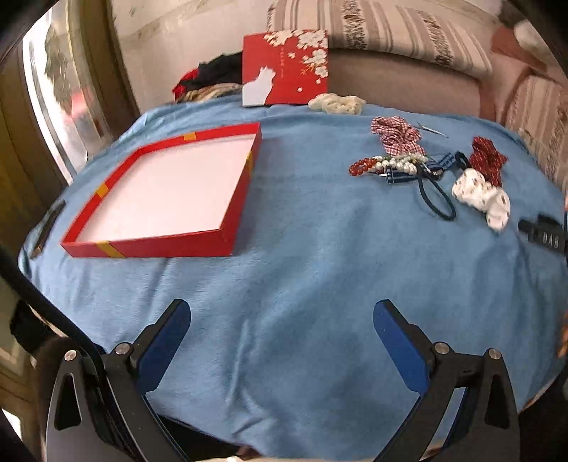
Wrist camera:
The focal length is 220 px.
- i need the depth for the red floral box lid near 285,67
- 44.4 centimetres
- Is the checked scrunchie near 396,133 in excess of 50 centimetres from the lens?
- No
- Given the cream scrunchie near 337,103 and the spot at 170,66, return the one farther from the camera.
- The spot at 170,66
- Which is more close to camera, the spot at 163,365 or the spot at 172,405?
- The spot at 163,365
- How far off is the spot at 315,136 from whoever took this picture?
- 32.8 centimetres
